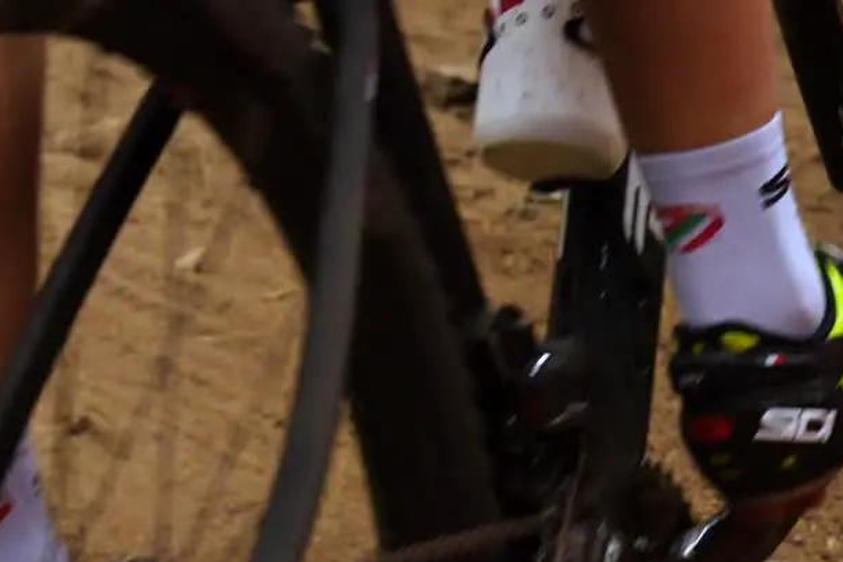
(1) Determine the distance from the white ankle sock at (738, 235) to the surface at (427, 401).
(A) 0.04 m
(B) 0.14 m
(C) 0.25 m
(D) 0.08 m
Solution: C
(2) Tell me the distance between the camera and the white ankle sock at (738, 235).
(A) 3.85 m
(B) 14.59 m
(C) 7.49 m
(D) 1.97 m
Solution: D
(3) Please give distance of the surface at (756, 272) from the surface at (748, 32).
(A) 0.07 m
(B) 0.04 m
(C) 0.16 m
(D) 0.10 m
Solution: C
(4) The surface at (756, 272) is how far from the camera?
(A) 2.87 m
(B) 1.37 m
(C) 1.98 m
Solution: C
